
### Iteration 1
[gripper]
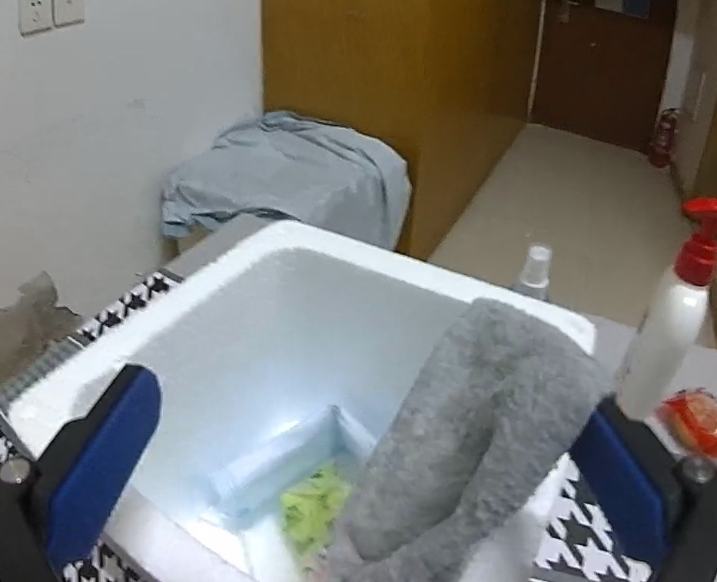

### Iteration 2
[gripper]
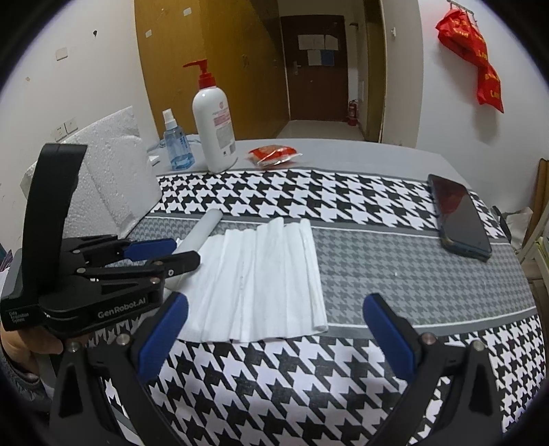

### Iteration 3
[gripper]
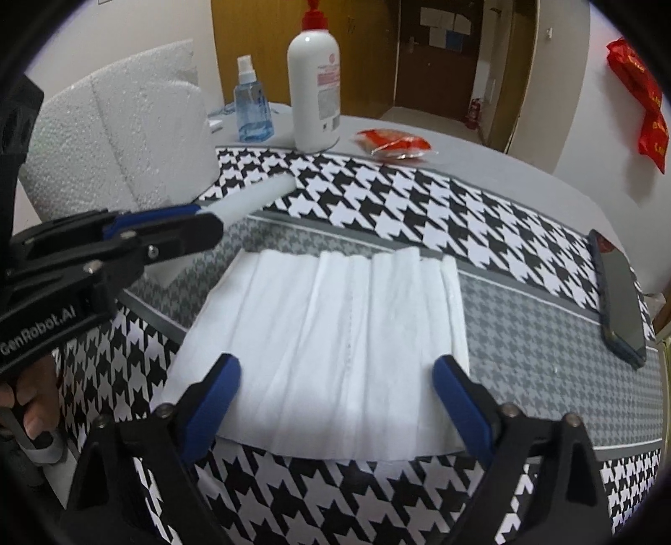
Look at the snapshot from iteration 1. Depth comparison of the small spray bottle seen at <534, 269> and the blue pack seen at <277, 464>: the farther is the small spray bottle.
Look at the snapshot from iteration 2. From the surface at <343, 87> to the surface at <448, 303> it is 3801 mm.

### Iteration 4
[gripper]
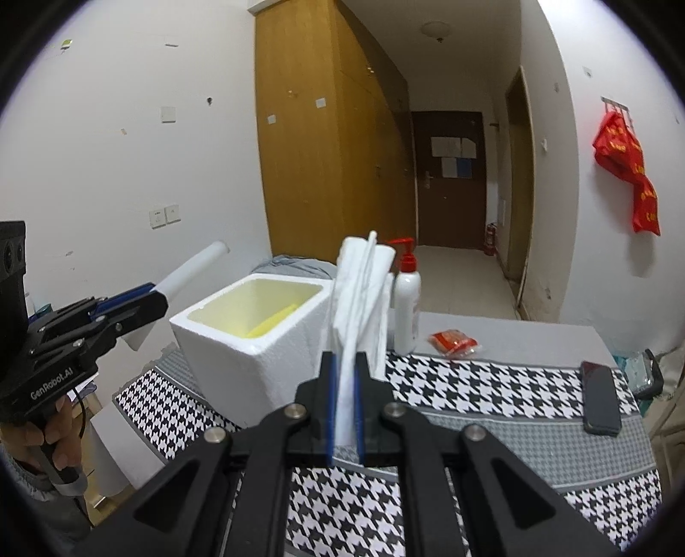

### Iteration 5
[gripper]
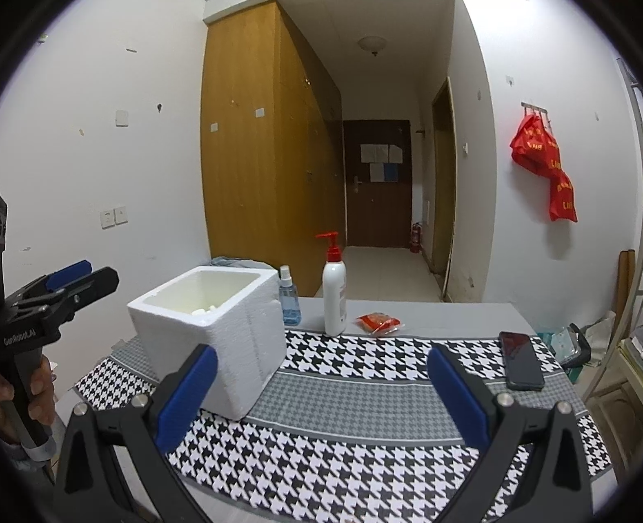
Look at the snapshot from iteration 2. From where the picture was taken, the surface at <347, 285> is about 162 mm away.

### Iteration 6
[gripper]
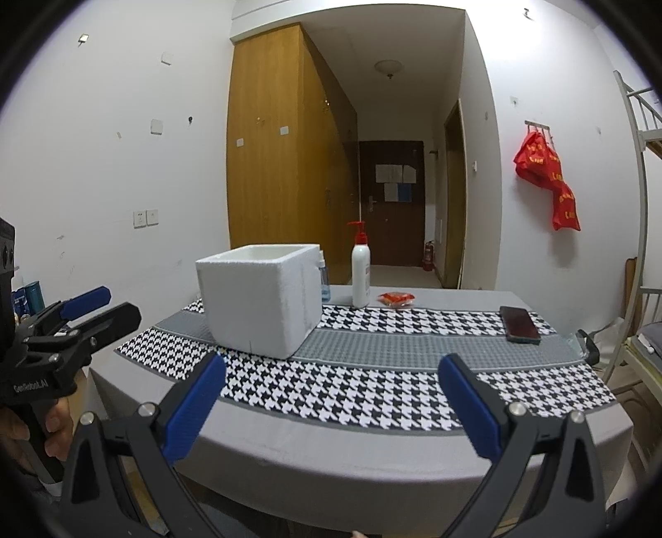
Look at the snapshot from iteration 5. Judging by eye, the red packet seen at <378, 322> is 477 mm from the camera.
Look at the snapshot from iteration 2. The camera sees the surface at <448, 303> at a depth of 130 mm.
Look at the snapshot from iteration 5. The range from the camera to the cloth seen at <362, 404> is 308 mm.
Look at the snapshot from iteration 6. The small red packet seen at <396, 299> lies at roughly 584 mm from the camera.
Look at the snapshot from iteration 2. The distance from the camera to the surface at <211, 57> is 978 mm.
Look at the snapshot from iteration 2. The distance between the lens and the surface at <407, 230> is 199 mm.
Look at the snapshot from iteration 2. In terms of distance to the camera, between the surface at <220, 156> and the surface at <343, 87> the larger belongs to the surface at <343, 87>.
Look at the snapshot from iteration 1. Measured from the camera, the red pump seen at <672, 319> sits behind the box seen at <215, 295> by 38 mm.
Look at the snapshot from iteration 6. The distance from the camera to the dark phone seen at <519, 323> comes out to 428 mm.
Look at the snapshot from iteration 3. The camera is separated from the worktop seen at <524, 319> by 136 mm.
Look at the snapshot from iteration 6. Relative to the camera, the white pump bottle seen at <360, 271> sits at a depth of 571 mm.
